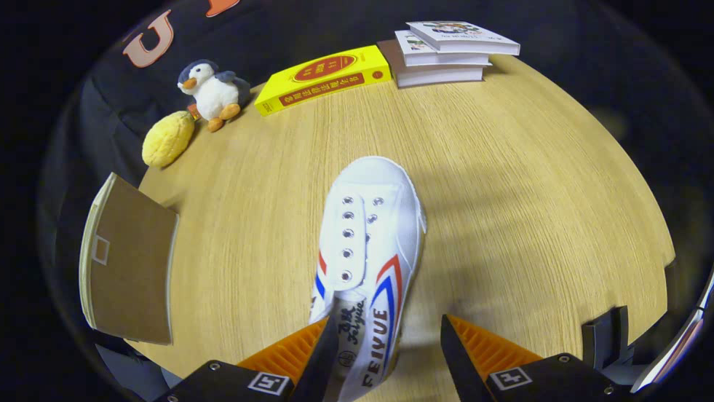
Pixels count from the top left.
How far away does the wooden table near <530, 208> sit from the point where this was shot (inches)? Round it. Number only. 8
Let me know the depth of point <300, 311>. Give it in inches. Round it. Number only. 8
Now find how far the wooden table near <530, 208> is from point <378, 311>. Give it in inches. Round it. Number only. 7
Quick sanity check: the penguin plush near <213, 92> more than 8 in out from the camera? Yes.
